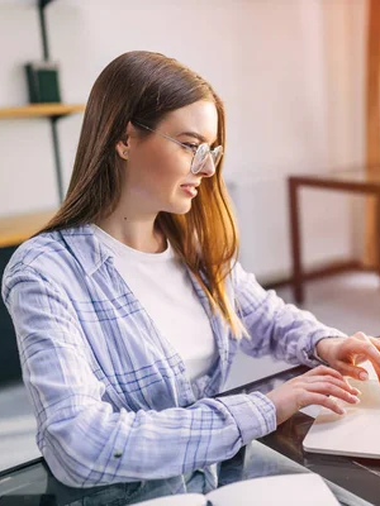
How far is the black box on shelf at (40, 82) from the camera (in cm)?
278.9
